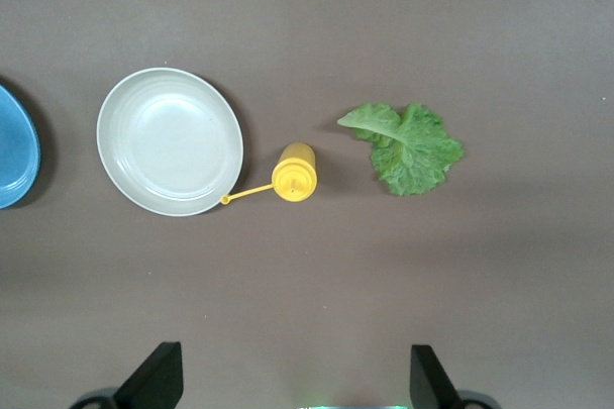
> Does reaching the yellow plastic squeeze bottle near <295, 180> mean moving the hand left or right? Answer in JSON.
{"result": "left"}
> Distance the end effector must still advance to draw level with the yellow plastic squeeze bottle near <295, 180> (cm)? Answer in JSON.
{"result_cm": 25.0}
